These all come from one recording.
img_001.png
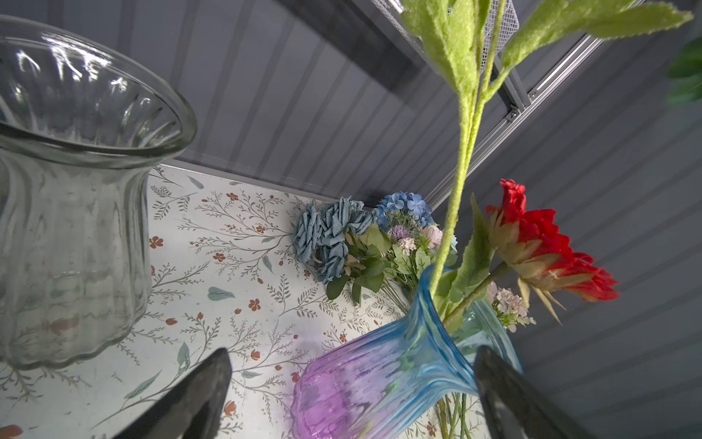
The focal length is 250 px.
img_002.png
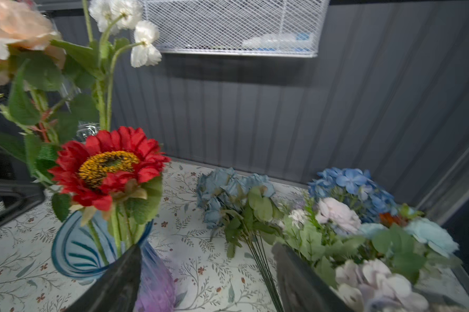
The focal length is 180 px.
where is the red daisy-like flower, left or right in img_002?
left
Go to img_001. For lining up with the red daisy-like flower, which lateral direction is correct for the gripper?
right
